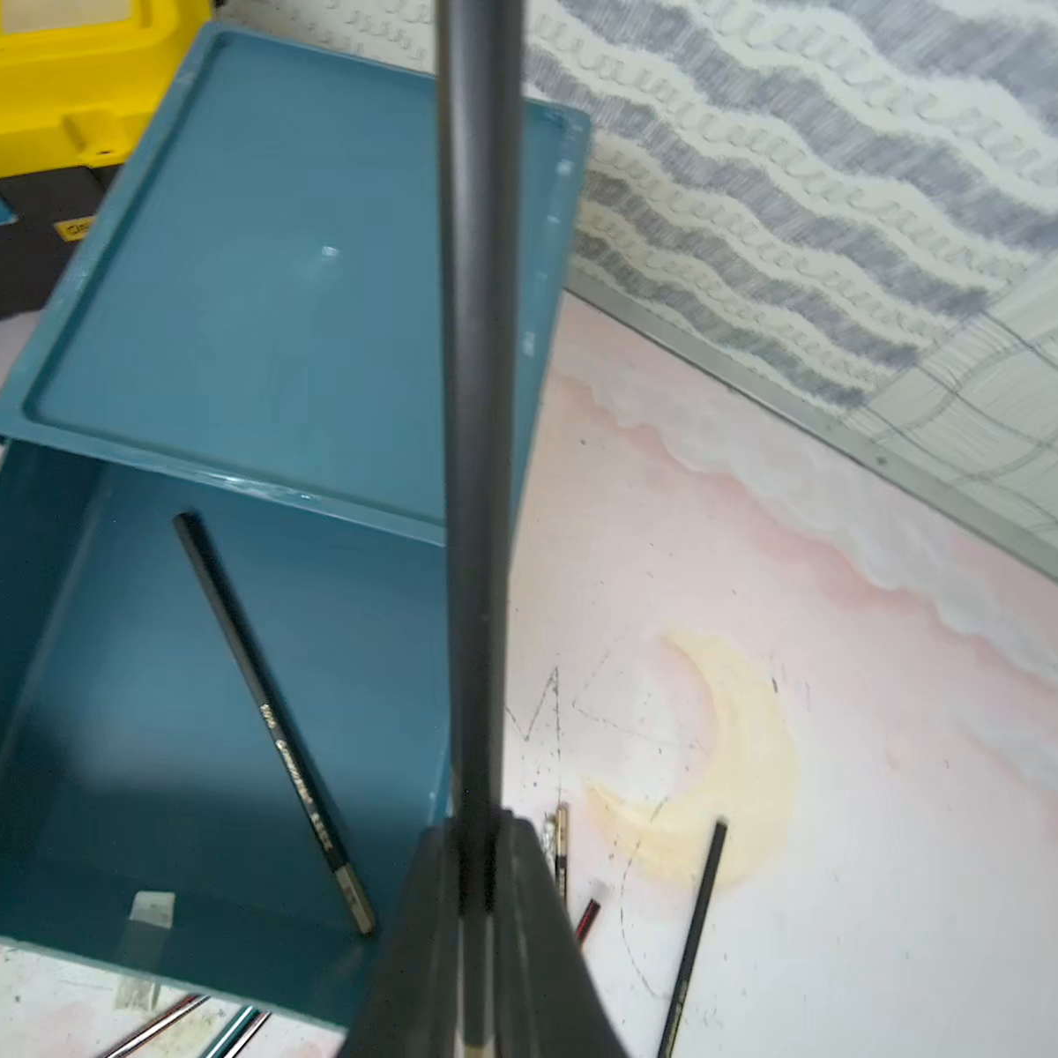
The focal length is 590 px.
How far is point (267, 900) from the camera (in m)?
0.23
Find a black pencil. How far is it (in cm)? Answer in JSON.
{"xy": [186, 523], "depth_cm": 26.0}
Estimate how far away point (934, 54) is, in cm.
29.9
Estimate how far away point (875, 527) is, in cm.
46.2
